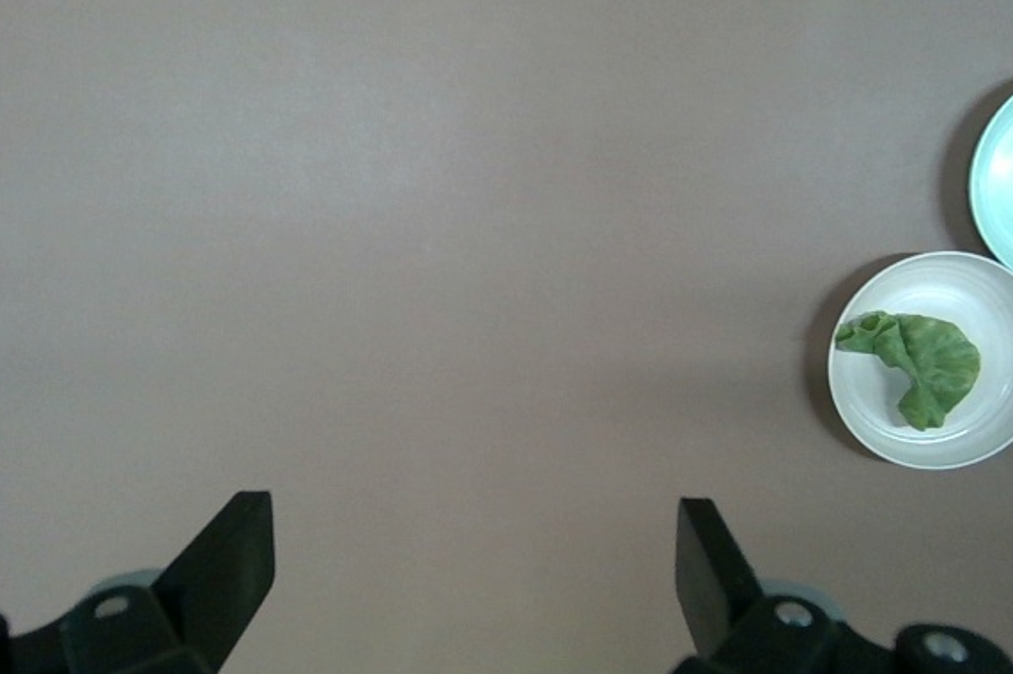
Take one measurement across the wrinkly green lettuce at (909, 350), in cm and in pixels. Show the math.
Actual span ≈ 11.6 cm
Endpoints: (873, 311), (958, 402)
Apparent span = √((958 - 873)² + (402 - 311)²) = 125 px
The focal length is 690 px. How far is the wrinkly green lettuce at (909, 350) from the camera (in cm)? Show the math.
Depth = focal length × actual span / apparent span = 690 × 11.6 / 125 = 64.0 cm
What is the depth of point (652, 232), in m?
0.629
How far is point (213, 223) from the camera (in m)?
0.642
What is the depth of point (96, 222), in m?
0.646
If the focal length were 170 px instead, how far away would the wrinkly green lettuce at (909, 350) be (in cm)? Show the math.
Depth = focal length × actual span / apparent span = 170 × 11.6 / 125 = 15.8 cm
